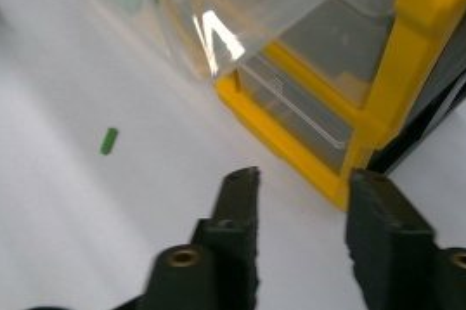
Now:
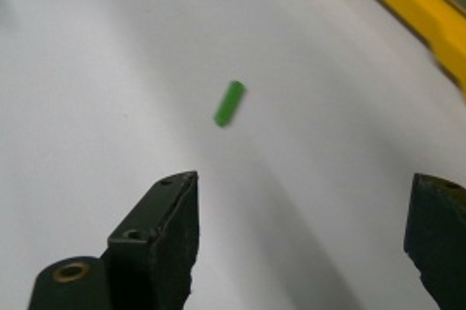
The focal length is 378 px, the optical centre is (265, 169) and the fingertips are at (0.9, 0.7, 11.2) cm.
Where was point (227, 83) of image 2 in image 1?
[107, 128]
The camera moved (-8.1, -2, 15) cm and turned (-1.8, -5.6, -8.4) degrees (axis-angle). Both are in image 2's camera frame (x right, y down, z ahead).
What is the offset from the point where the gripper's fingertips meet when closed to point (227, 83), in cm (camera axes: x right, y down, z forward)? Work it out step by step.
In image 1: (107, 128)
Lens distortion: small
Without the rotation = (107, 128) rotated by (1.8, 5.6, 8.4) degrees = (156, 98)
Shift in x = 156 - 227 = -71 px
Pixels from centre = 156 - 265 = -109 px
Depth = (focal length * move right - pixels from centre * move ahead) / shift = (378 * (-8.1) - (-109) * 15) / (-71) = (-3061.8 - (-1635)) / (-71) = -1426.8 / (-71) = 20.1 cm
Right of the camera = (x - centre x) * depth / focal length = (227 - 265) * 20.1 / 378 = -2.0 cm
Down from the camera = (y - centre y) * depth / focal length = (83 - 169) * 20.1 / 378 = -4.6 cm
From the fingertips = (right, down, depth) - fingertips = (-2.0, -4.6, 20.1) - (0.9, 0.7, 11.2) = (-2.9, -5.3, 8.9) cm
Is that point where the fingertips would close? no
